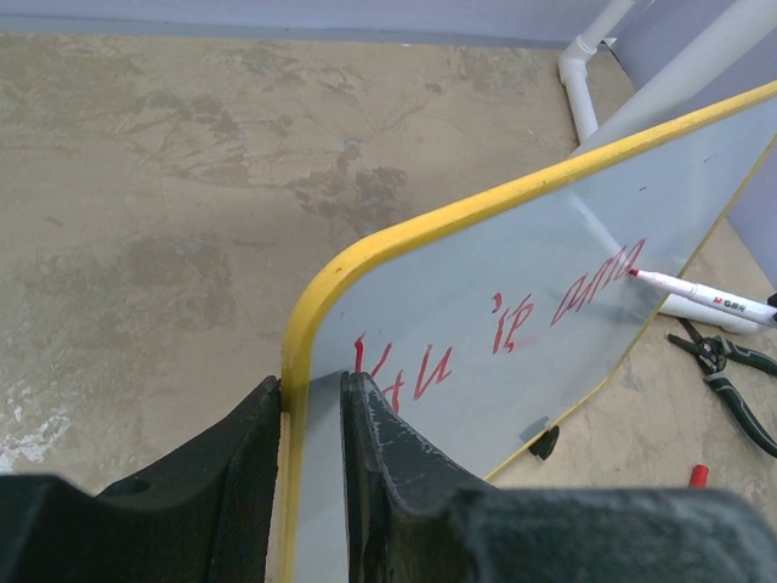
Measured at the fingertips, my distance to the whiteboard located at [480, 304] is 2.7 in.
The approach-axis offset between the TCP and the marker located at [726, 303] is 3.9 in.
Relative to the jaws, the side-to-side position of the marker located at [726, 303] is 8.3 in to the right.
